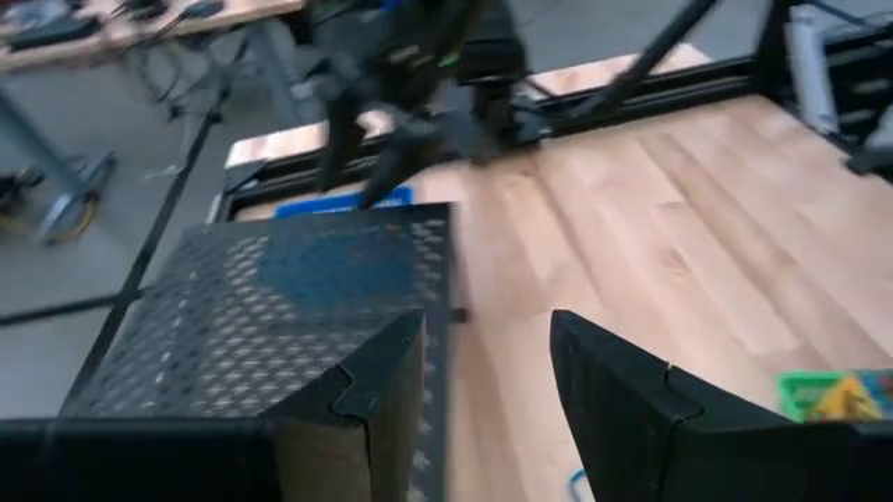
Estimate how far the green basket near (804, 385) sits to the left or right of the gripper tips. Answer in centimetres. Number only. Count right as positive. 21
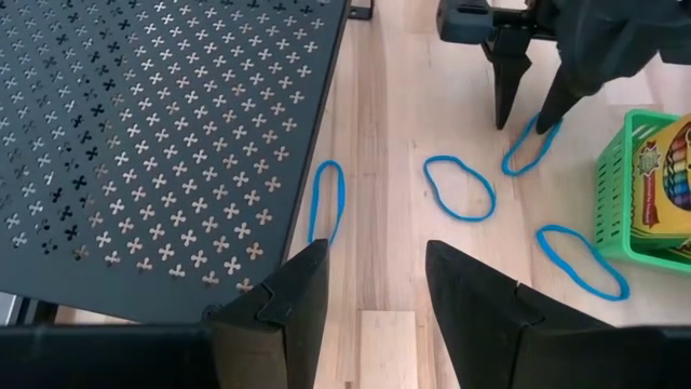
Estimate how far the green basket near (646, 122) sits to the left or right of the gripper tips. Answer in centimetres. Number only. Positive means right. 21
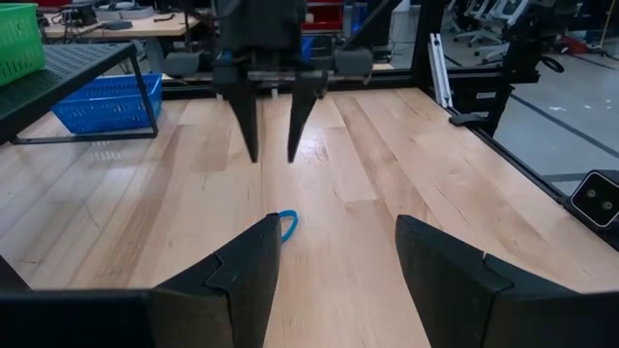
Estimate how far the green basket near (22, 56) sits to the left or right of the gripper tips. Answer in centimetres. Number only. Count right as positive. -28
